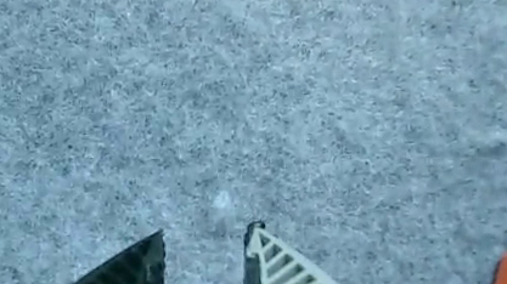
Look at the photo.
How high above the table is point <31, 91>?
0.0 cm

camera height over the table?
16.3 cm

